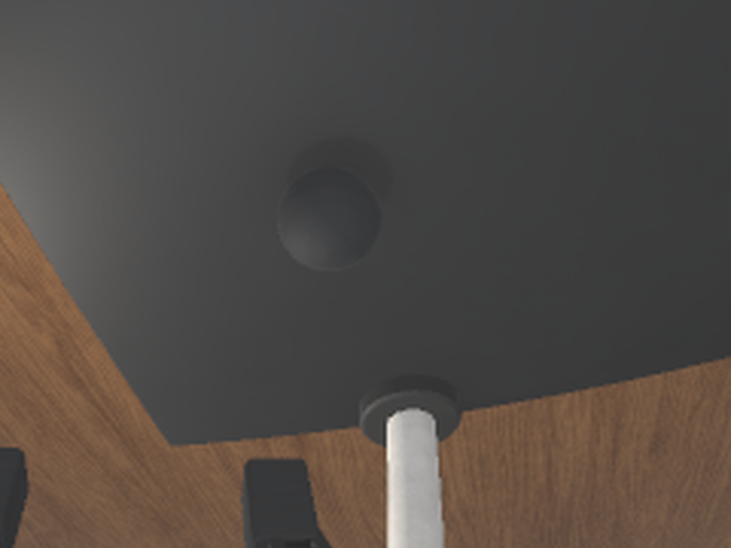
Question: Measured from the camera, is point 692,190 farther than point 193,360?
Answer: No

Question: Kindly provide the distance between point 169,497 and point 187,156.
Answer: Approx. 2263 mm

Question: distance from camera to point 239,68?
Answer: Approx. 427 mm

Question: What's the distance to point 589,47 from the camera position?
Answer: Approx. 427 mm

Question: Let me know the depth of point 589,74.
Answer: Approx. 440 mm

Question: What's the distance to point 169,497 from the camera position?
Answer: Approx. 2479 mm

